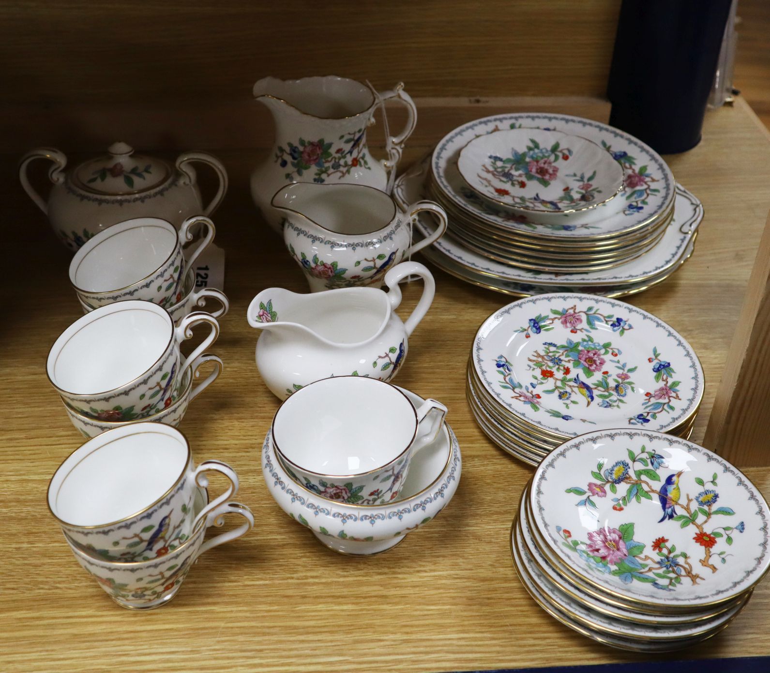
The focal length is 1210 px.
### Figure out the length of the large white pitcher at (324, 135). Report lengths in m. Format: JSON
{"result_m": 0.139}

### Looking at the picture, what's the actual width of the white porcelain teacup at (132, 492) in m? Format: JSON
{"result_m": 0.084}

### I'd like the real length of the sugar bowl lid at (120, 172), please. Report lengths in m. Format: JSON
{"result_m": 0.077}

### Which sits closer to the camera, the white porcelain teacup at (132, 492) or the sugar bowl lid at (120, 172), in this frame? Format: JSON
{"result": "white porcelain teacup"}

